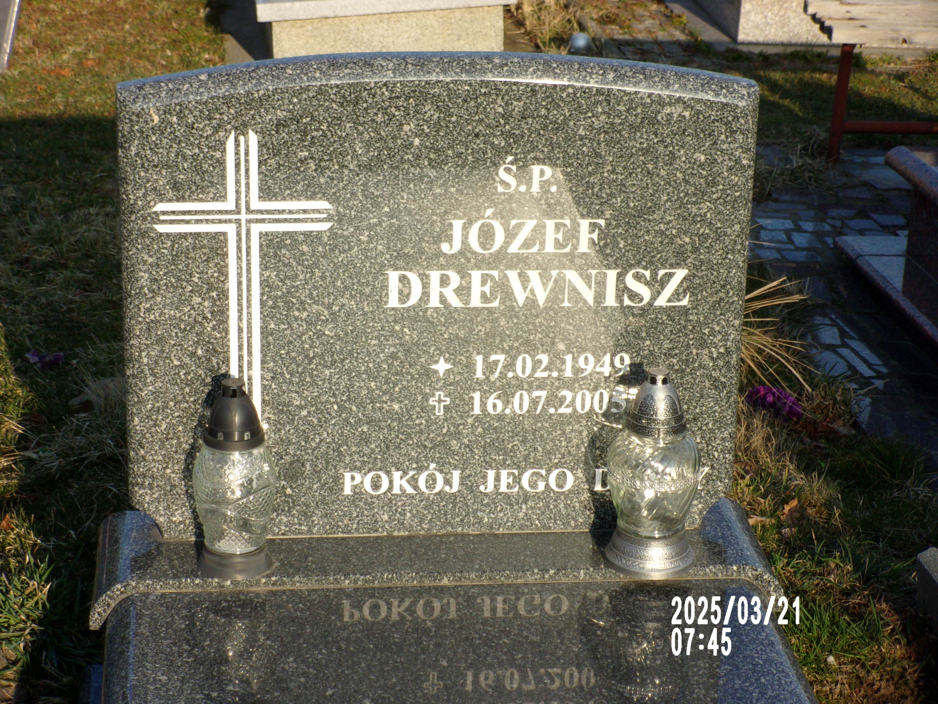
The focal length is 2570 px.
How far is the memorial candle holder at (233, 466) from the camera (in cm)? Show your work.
Opposite edges: (233, 378), (233, 580)
True size: about 24.7 cm
Apparent size = 580 - 378 = 202 px
Depth = focal length * true size / apparent size = 2570 * 24.7 / 202 = 314.3 cm
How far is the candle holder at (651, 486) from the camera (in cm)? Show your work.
Opposite edges: (657, 368), (650, 578)
True size: about 25.9 cm
Apparent size = sqrt((657 - 650)^2 + (578 - 368)^2) = 210 px
Depth = focal length * true size / apparent size = 2570 * 25.9 / 210 = 317.0 cm
